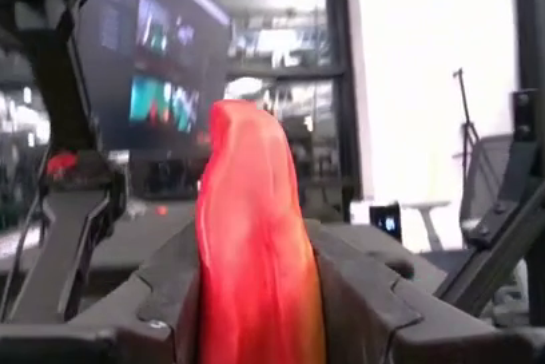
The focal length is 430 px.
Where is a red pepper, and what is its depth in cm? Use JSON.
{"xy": [253, 250], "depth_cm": 8.4}
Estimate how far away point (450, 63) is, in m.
2.66
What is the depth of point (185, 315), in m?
0.07
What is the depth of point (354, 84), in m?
2.91
